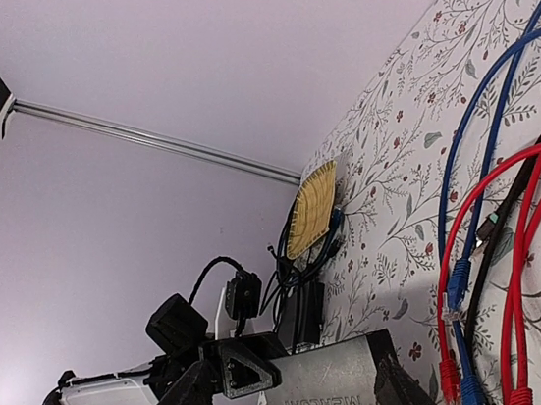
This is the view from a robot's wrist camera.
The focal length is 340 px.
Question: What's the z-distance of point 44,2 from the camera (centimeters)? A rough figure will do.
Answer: 47 cm

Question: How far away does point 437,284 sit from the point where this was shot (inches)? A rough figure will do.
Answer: 10 in

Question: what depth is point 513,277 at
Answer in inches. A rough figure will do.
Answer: 6 in

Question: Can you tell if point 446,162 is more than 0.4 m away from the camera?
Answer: no

